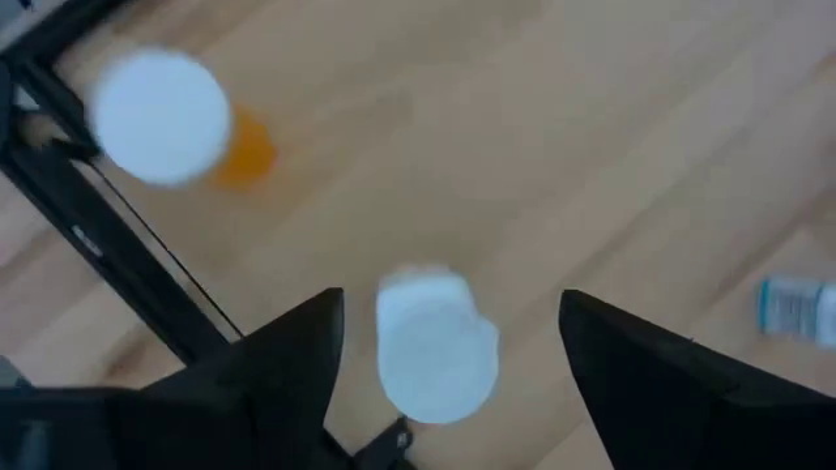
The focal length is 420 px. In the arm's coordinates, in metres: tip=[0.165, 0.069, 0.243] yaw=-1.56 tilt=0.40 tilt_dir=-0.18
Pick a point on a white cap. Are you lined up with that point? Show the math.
White cap: at (161, 115)
Spot straight below the gripper: (445, 301)
Gap right in the image ~ -0.096 m
Gap up in the image ~ 0.063 m
Image right, in the arm's axes = (cos(yaw), sin(yaw)) = (cos(-1.56), sin(-1.56)) = (0.011, -1.000)
Image up, in the arm's axes = (-sin(yaw), cos(yaw)) = (1.000, 0.011)
Move = gap right * image right + gap up * image up = -0.096 * (0.011, -1.000) + 0.063 * (1.000, 0.011) = (0.062, 0.097) m
Goal = tip + move = (0.165, 0.069) + (0.062, 0.097) = (0.227, 0.166) m
Length of the move = sqrt(0.062**2 + 0.097**2) = 0.115 m
Lined up (within 0.02 m)? 0.115 >= 0.02, so no
